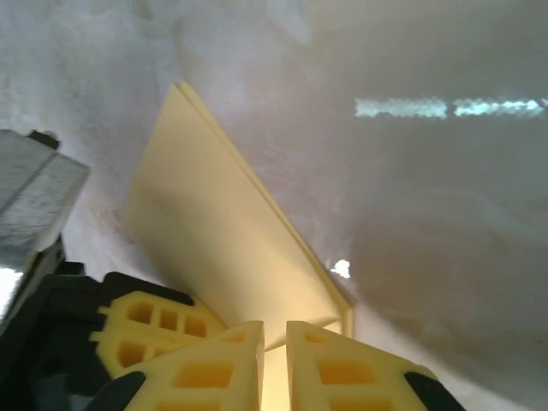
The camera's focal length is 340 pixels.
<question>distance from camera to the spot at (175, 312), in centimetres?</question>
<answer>About 13.7 centimetres.</answer>
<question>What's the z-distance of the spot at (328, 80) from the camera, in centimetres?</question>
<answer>It's about 8.0 centimetres away.</answer>
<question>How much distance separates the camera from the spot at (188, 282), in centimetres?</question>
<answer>Around 15.7 centimetres.</answer>
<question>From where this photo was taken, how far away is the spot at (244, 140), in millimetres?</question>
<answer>Estimated at 105 millimetres.</answer>
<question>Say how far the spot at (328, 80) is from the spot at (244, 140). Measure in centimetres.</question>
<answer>About 3.5 centimetres, straight-line.</answer>
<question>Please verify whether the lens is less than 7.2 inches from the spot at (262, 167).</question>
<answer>yes</answer>
